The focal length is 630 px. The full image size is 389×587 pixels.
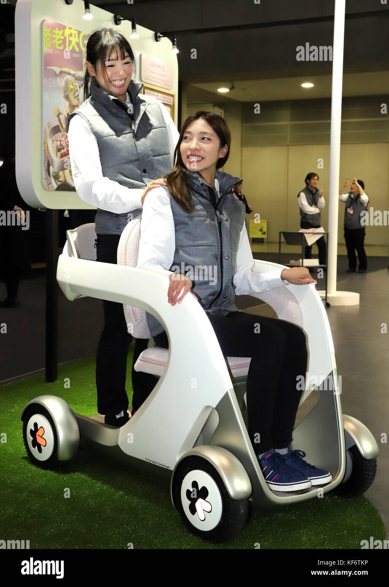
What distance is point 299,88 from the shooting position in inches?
475

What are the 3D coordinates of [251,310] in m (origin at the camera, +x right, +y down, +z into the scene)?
(0.51, 0.15, 5.60)

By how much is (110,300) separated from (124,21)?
7.89ft

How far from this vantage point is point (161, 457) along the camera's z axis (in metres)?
1.88

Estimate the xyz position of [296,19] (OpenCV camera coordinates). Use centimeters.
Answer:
(137, -368, 845)

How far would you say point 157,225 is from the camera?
6.21 feet

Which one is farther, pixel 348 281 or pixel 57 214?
pixel 348 281

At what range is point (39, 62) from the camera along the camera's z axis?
308cm

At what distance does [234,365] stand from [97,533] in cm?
62

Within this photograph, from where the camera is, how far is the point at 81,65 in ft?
11.1

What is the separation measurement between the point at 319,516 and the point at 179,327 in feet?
2.39

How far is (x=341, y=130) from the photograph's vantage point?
13273 millimetres

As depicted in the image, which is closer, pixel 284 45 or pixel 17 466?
pixel 17 466

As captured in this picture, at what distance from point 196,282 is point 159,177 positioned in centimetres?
54

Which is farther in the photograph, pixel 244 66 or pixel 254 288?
pixel 244 66

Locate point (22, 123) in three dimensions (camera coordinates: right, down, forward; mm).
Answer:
(-849, -842, 3105)

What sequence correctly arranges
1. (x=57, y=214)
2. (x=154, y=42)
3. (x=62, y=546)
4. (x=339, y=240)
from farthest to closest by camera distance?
(x=339, y=240)
(x=154, y=42)
(x=57, y=214)
(x=62, y=546)

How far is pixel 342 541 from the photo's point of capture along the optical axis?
1745 millimetres

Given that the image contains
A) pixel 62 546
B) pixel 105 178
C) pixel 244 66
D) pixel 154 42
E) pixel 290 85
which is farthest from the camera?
pixel 290 85

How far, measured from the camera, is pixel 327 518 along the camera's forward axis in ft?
6.19

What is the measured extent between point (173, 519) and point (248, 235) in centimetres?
1283

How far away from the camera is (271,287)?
207cm

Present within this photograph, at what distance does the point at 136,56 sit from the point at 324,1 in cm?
544
